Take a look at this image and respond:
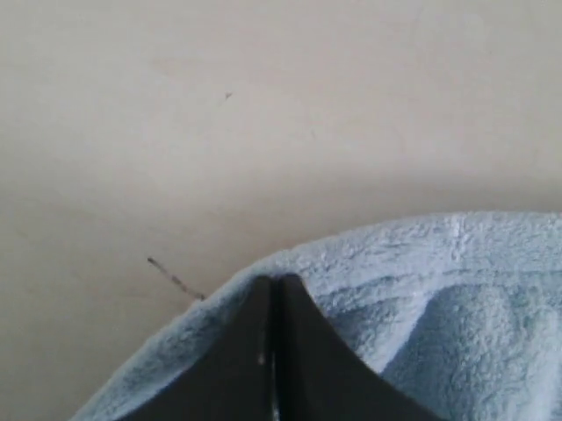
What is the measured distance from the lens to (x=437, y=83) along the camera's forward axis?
143 millimetres

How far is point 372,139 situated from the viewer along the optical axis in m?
0.14

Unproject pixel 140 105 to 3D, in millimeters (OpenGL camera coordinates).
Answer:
(-44, 28, -139)

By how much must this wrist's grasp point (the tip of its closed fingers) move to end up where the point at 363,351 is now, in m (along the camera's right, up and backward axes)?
(0.024, -0.012, 0.000)

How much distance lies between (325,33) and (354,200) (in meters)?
0.06

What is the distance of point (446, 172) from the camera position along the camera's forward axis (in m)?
0.14

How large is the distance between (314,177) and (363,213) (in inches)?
0.74

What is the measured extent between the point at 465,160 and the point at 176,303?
10.0 cm

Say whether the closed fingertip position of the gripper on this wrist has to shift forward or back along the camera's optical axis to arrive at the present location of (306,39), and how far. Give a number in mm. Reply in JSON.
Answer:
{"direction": "forward", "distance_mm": 24}

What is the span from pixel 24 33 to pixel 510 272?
17.0 centimetres

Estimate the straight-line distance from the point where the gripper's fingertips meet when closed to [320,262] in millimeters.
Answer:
17

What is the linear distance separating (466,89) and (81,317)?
140 millimetres

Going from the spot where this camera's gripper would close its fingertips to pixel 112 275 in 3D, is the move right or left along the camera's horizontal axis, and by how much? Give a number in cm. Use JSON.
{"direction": "left", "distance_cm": 4.9}

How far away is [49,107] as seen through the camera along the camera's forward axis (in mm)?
138

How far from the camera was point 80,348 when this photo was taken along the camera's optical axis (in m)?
0.13

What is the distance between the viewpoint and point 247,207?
134 mm

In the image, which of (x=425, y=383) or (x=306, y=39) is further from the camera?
(x=306, y=39)

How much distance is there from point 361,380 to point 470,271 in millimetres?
73

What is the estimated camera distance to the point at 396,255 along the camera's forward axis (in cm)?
12.4

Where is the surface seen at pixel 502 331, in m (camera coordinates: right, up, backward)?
(0.063, -0.039, -0.123)

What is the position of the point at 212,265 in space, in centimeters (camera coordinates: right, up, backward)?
(-2.0, -2.2, -13.1)

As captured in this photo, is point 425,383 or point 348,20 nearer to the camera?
point 425,383

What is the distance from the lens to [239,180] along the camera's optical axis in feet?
0.45

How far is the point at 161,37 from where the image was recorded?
14.3cm
